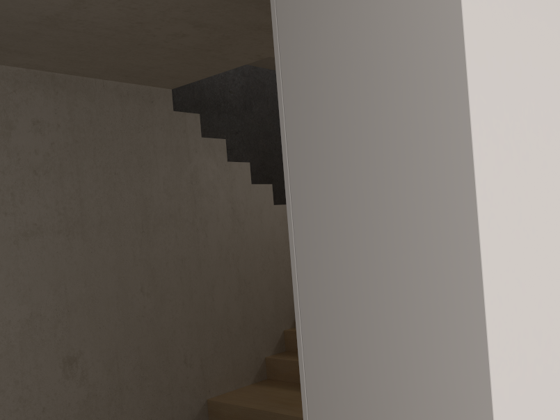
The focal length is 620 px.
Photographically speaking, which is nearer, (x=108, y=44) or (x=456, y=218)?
(x=456, y=218)

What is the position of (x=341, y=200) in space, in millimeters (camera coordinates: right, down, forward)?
(170, -26, 1708)

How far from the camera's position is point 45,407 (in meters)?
3.69

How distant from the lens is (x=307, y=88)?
1777 mm

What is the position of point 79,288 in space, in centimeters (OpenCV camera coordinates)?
(-127, 50, 392)

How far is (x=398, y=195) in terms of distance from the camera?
158 centimetres

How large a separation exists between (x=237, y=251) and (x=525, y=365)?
350 centimetres

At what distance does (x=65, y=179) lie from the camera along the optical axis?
3911 millimetres

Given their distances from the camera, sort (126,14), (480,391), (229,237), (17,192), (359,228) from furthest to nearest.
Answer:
(229,237), (17,192), (126,14), (359,228), (480,391)

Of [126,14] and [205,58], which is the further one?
[205,58]

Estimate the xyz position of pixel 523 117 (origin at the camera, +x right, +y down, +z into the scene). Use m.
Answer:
(0.67, -0.26, 1.69)

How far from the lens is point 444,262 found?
150 cm

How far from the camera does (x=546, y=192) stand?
70.2 inches

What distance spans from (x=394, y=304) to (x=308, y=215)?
1.21 feet

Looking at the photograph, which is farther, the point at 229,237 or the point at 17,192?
the point at 229,237

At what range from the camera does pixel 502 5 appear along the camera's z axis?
1635mm

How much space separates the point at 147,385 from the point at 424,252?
3.17 meters

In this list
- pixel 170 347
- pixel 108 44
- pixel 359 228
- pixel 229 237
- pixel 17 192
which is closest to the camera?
pixel 359 228

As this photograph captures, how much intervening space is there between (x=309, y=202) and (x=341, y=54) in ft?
1.38

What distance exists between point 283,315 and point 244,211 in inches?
38.7

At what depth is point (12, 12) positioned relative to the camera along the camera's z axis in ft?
9.46

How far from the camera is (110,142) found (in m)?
4.17

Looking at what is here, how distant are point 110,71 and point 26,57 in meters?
0.55
